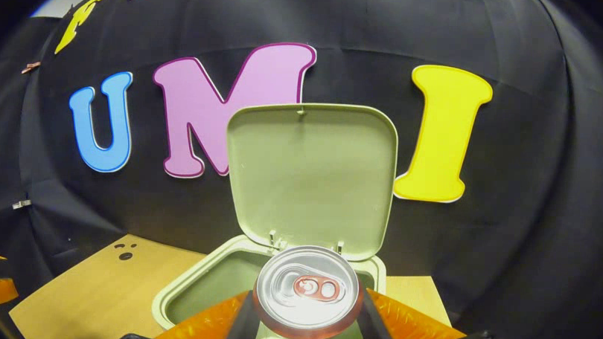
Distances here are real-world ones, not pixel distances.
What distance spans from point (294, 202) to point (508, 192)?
48.4 centimetres

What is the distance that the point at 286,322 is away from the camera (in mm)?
97

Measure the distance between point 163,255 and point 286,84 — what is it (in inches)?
27.09

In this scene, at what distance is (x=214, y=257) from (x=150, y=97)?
1.416 ft

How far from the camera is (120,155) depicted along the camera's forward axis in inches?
19.65

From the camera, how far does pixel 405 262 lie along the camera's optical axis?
1.660ft

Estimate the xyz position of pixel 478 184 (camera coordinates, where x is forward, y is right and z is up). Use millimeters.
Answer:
(392, 364, -24)

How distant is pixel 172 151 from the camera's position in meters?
0.481

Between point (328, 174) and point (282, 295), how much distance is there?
0.159 m

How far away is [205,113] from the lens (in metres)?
0.436

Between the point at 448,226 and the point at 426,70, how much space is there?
14.55 inches

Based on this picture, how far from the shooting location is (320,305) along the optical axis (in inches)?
4.11

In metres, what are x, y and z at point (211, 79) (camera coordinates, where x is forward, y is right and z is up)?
(0.411, -0.173, 0.203)

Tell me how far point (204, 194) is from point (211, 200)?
2.4 cm

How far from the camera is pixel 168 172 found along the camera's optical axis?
505 mm

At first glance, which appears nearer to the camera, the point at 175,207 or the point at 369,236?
the point at 369,236

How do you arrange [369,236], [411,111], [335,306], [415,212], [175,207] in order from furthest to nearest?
[175,207]
[415,212]
[411,111]
[369,236]
[335,306]

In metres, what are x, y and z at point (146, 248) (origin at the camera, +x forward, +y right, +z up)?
(0.660, -0.548, -0.295)

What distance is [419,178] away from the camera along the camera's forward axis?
41.1cm

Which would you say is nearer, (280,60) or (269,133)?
(269,133)

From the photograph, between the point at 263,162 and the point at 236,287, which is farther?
the point at 236,287

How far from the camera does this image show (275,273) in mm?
118

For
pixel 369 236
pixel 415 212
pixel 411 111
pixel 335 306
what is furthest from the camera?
pixel 415 212
